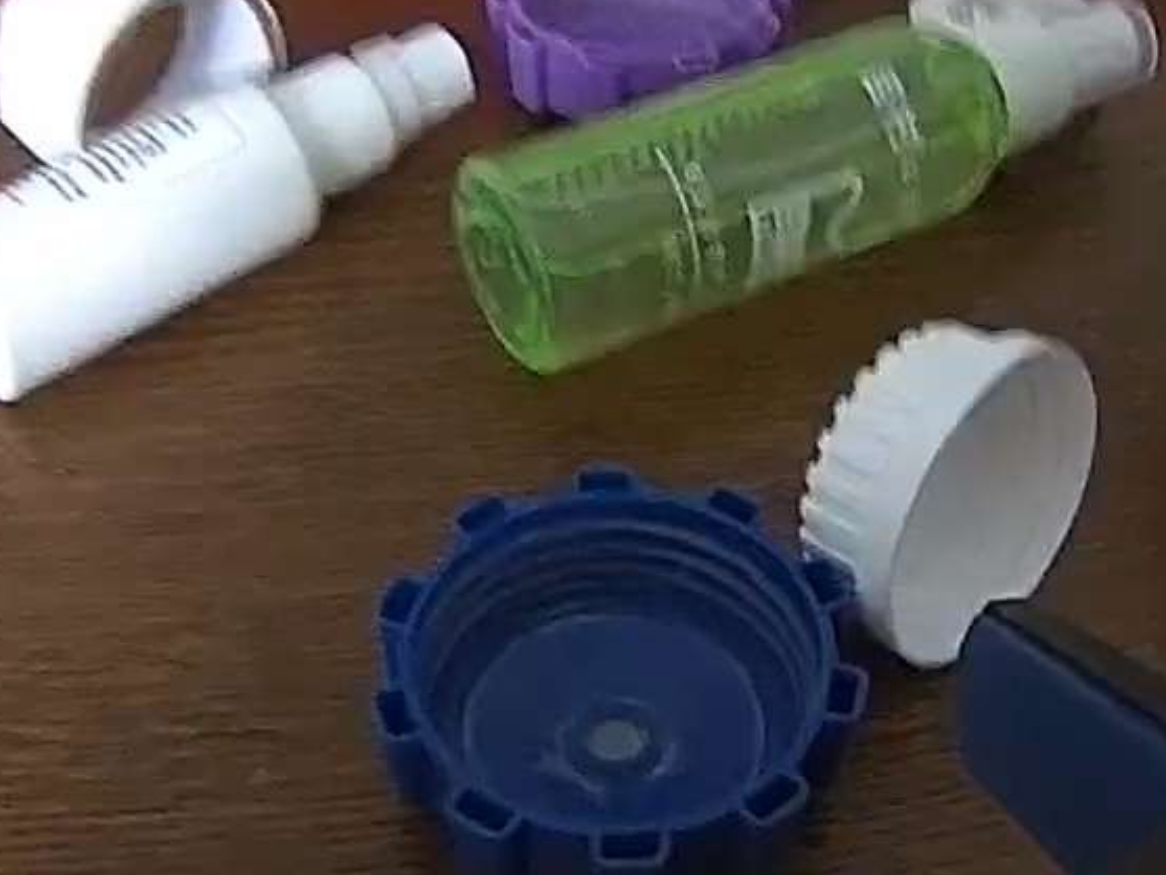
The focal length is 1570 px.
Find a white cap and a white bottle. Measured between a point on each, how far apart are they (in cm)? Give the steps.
White cap: pixel (955, 490), depth ~ 17.3 cm
White bottle: pixel (181, 218), depth ~ 23.2 cm
Gap across the image ~ 10.4 cm
Depth gap = 23.2 - 17.3 = 5.9 cm
Distance = sqrt(gap across the image**2 + depth gap**2) = sqrt(10.4**2 + 5.9**2) = 12.0 cm
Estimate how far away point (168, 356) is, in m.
0.237
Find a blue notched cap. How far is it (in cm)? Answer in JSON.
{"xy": [620, 721], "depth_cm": 17.3}
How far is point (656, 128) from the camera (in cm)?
22.4
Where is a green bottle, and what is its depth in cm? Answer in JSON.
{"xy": [746, 187], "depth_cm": 22.0}
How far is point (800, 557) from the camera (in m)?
0.171
